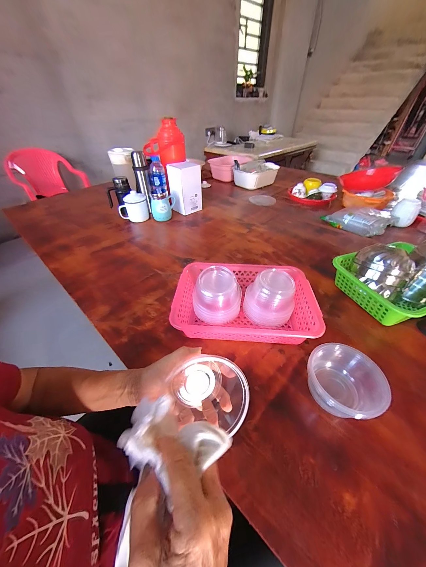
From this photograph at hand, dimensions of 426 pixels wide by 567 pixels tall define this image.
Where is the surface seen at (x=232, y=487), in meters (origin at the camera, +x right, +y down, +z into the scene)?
(0.027, 0.284, 0.285)

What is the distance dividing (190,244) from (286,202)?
0.693m

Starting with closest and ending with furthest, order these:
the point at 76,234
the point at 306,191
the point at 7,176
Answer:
the point at 76,234
the point at 306,191
the point at 7,176

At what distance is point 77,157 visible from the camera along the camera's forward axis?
207.6cm

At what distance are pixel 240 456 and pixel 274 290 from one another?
0.961 feet

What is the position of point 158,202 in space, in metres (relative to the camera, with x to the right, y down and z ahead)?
(-0.231, -0.345, 0.873)

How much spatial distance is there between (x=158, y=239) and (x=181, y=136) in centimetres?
52.5

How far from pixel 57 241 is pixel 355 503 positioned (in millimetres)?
1065

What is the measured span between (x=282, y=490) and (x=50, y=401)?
354 mm

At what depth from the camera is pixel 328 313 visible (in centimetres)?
51.8

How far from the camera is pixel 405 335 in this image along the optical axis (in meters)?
0.472

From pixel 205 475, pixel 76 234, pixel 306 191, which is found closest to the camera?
pixel 205 475

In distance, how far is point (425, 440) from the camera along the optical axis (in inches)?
12.58

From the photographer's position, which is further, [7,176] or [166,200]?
[7,176]

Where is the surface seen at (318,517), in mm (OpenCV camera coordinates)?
(136, 302, 264)

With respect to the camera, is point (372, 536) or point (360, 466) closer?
point (372, 536)

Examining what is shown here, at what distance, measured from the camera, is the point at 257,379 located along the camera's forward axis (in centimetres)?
39.6

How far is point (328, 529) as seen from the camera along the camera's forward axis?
25.7 cm

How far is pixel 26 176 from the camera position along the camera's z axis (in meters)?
1.649

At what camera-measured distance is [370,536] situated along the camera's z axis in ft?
0.828

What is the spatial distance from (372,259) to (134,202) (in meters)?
0.864

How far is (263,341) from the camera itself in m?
0.441

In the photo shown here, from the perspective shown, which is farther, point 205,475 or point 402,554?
point 402,554
